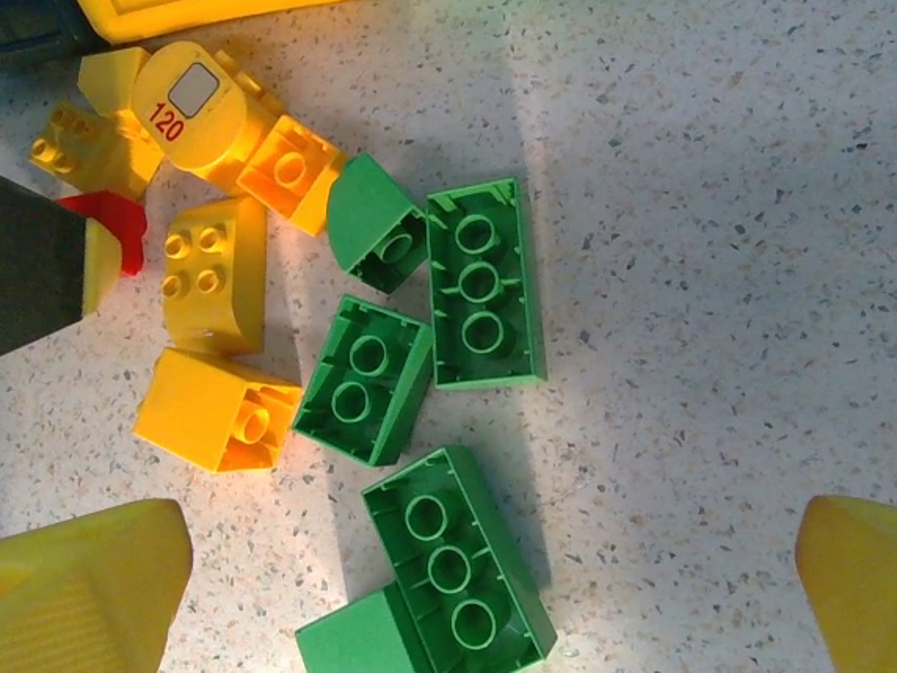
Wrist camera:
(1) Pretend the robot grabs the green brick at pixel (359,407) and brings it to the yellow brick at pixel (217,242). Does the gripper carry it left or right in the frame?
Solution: left
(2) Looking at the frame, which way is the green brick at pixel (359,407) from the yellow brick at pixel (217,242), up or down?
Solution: down
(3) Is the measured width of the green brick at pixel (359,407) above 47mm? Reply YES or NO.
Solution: NO
